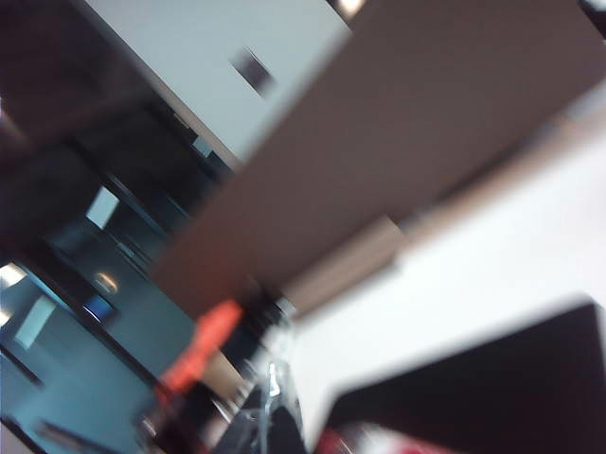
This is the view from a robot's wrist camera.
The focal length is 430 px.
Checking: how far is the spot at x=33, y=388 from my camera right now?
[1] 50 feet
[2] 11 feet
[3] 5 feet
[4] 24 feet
[2]
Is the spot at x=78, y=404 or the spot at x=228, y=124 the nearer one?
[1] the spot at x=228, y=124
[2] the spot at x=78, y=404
[1]
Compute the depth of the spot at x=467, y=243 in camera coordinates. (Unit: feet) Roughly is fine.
2 feet
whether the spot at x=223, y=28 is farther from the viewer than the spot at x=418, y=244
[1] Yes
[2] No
[1]
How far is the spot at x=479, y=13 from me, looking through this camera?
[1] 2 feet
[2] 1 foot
[1]
